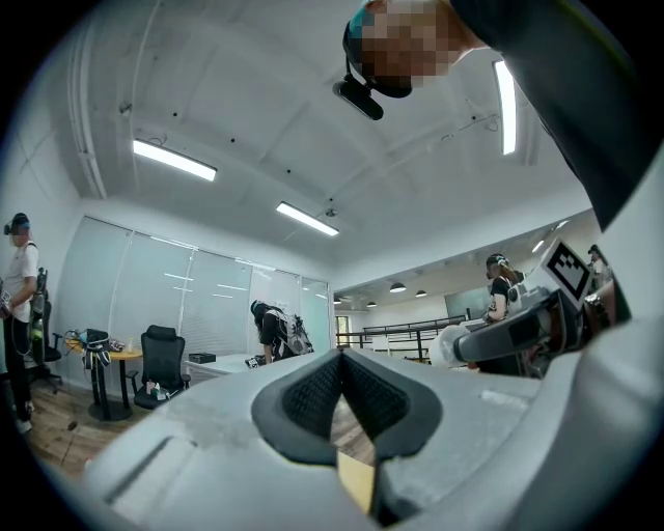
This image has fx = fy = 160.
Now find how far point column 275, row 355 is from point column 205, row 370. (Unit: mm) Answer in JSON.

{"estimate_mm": 733}

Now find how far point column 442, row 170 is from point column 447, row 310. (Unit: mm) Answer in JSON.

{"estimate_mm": 5376}

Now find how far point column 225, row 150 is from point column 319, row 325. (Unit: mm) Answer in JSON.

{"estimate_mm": 3698}

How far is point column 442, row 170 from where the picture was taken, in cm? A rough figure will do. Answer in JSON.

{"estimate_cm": 241}

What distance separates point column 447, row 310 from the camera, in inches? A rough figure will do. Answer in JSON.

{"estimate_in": 216}

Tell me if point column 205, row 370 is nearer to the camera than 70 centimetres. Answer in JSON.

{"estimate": false}

